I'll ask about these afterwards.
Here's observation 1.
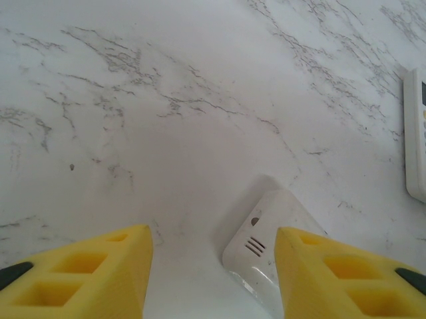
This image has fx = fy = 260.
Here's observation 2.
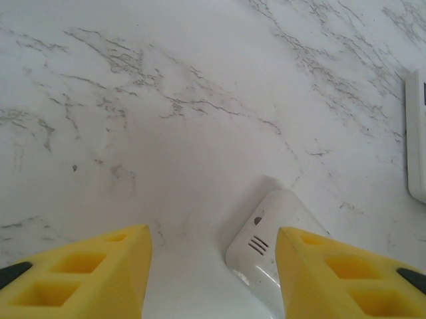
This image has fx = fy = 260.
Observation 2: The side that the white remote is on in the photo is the right.
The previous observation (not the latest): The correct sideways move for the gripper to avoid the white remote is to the left.
